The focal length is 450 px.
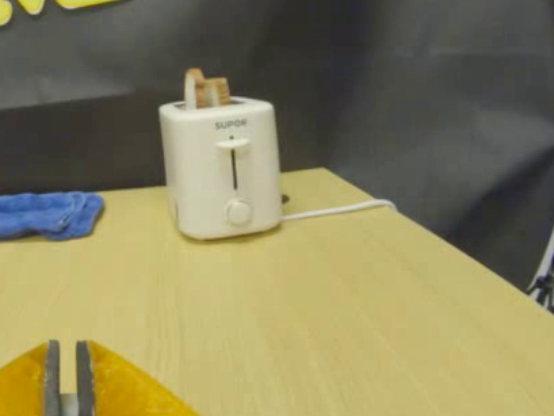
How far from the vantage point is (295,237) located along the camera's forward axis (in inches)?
19.56

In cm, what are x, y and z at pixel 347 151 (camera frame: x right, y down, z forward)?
(12.3, -10.1, 72.3)

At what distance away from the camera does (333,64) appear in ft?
2.142

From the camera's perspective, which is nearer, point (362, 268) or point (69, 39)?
point (362, 268)

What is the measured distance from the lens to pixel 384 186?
733 millimetres

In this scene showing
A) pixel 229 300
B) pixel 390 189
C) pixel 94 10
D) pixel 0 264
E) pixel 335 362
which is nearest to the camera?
pixel 335 362

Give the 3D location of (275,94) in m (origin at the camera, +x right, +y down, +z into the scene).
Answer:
(0.005, -0.199, 0.670)

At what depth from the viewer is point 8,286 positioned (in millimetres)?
362

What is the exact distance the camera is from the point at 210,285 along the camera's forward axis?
39.0 cm

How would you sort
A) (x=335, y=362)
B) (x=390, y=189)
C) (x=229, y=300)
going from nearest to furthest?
(x=335, y=362) → (x=229, y=300) → (x=390, y=189)

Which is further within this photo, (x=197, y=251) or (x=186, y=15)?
(x=186, y=15)

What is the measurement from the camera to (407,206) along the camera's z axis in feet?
2.432

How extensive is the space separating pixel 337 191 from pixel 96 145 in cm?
39.9

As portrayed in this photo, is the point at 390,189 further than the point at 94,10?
Yes

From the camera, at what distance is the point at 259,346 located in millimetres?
297

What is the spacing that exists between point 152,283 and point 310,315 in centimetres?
15.6

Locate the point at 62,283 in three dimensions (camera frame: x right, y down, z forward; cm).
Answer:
(-20.2, 9.0, 37.9)

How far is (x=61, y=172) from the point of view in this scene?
666 mm

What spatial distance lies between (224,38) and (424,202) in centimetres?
45.8

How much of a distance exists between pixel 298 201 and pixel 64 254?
32.3cm

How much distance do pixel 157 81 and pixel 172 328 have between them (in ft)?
1.531

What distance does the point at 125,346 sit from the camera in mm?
290

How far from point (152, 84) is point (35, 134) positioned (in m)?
0.227
